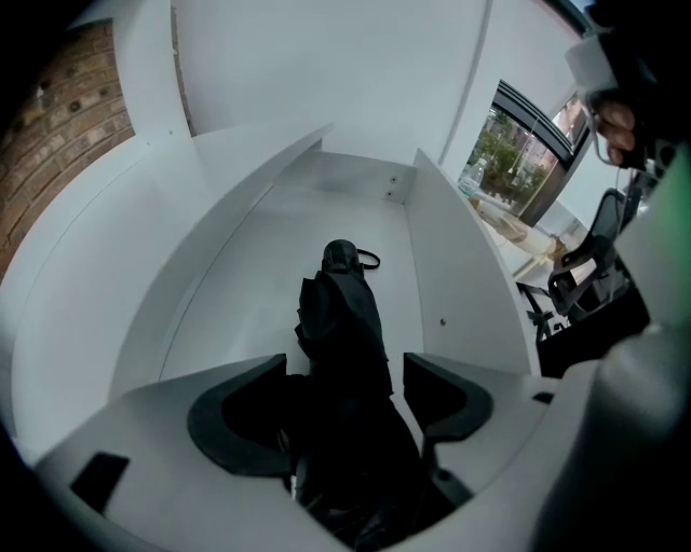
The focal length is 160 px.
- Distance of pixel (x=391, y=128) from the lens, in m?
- 0.446 meters
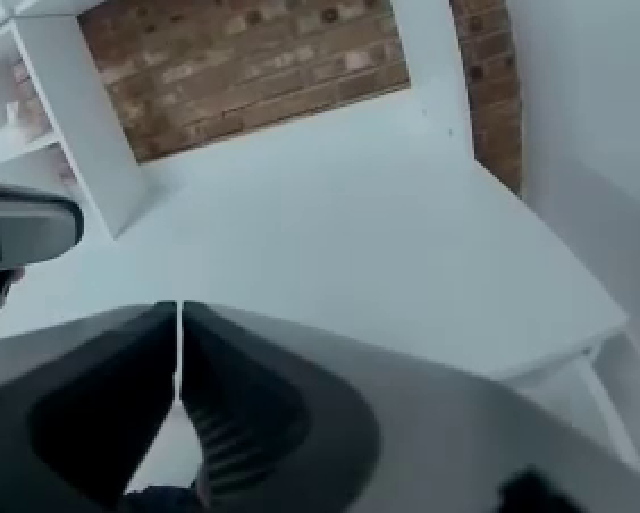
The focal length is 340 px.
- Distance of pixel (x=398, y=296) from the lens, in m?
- 0.424 meters
